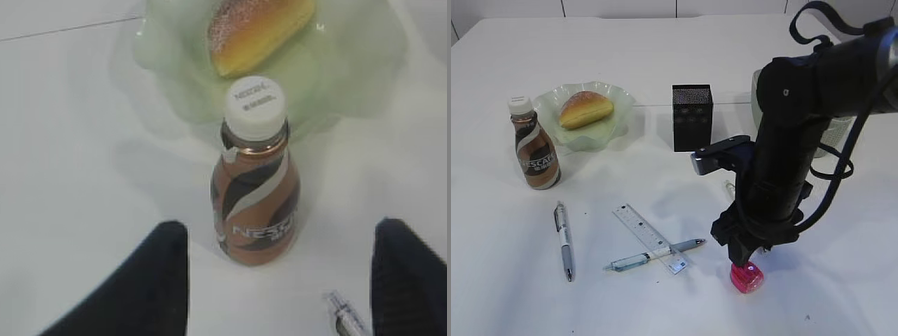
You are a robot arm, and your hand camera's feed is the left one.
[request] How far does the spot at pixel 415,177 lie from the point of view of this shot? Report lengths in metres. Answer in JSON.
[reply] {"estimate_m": 0.455}
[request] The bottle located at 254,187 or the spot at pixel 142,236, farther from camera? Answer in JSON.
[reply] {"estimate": "spot at pixel 142,236"}
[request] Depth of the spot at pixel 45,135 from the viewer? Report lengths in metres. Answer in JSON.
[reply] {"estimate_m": 0.490}
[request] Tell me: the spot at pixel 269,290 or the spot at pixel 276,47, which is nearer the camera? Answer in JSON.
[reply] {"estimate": "spot at pixel 269,290"}
